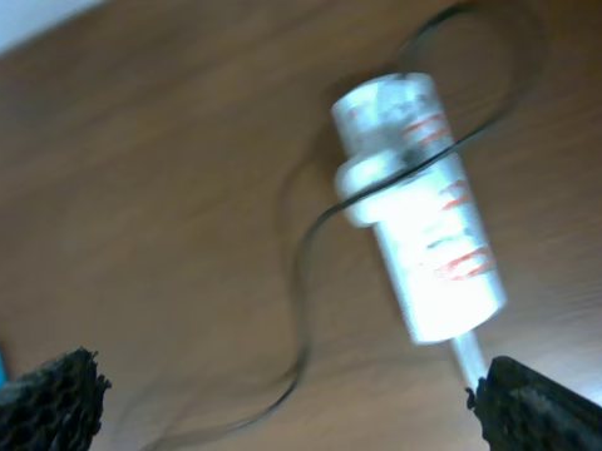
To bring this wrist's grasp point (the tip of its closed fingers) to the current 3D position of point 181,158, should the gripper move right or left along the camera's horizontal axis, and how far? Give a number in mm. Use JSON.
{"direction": "left", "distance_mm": 111}

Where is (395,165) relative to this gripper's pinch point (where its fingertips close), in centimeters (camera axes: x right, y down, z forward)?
(7.1, -7.8, 20.3)

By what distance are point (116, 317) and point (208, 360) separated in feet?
0.339

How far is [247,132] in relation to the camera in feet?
1.214

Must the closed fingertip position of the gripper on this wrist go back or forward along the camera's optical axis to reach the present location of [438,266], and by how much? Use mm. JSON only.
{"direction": "forward", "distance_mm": 218}

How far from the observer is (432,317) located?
0.316 meters

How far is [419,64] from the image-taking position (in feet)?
1.121

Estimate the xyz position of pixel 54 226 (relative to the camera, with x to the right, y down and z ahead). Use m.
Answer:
(-0.252, 0.001, 0.408)

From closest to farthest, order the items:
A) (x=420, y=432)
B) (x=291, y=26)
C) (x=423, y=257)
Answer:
(x=423, y=257), (x=420, y=432), (x=291, y=26)

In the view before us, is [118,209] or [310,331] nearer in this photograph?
[310,331]

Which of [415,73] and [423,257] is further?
[415,73]

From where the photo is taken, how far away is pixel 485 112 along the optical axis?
0.332 metres

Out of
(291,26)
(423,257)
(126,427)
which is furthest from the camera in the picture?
(126,427)

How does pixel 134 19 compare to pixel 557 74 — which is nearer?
pixel 557 74

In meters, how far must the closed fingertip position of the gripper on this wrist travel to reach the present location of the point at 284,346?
0.277

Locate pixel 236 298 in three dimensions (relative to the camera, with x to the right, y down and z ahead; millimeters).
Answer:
(-59, 67, 371)

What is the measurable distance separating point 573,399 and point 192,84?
0.381 meters

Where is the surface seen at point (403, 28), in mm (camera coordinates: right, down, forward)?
(87, -168, 345)

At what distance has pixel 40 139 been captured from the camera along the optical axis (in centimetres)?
41.2

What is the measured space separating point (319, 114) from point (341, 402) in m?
0.252

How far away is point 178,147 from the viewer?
15.07 inches

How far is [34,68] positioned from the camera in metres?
0.415

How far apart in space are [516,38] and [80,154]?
1.344ft

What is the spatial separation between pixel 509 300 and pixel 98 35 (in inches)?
17.83

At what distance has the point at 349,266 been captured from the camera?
0.352 metres

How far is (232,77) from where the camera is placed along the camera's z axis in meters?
0.373

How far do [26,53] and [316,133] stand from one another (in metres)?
0.322
